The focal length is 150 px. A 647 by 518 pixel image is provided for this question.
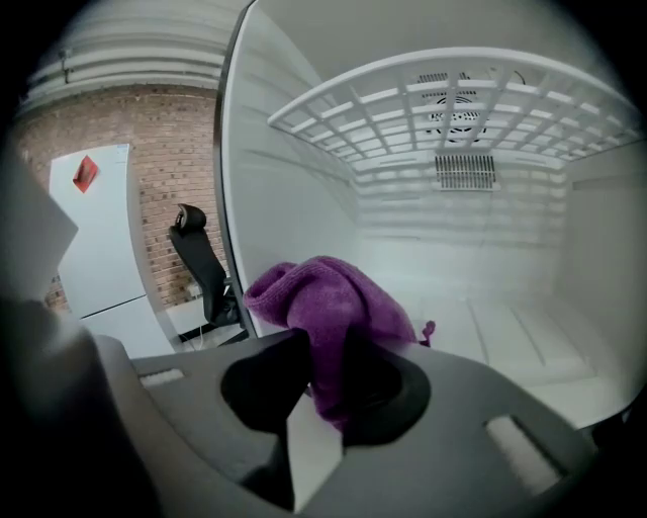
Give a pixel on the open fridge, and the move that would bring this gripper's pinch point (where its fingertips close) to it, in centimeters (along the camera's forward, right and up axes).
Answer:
(302,183), offset (3.7, -1.7, 12.8)

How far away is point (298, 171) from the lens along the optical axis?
13.7 centimetres

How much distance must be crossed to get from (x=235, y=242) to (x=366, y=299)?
0.095 meters

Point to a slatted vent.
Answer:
(465,170)

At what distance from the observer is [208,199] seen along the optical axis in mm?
1124

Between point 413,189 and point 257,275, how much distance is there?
23.6 cm

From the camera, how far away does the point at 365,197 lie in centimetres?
24.2

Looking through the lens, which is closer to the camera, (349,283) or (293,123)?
(349,283)

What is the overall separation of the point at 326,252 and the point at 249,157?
5.04 inches

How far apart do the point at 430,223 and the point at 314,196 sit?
17.3 centimetres

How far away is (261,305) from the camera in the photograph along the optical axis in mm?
93

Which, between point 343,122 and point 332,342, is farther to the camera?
point 343,122

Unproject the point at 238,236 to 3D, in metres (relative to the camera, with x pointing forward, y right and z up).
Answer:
(0.095, -0.060, 0.014)

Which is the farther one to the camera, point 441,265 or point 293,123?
point 441,265

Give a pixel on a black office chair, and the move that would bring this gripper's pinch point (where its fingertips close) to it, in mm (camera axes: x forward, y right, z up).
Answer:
(202,262), offset (683, -758, 22)

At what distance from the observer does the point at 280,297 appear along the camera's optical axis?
93 mm

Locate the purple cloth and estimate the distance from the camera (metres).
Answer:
[333,303], 0.087 metres

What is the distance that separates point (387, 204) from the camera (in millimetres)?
227

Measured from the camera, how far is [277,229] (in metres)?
0.123

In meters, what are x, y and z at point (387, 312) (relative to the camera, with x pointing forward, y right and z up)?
(0.093, 0.040, -0.036)

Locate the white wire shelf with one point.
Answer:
[454, 112]

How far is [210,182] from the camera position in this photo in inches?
43.50
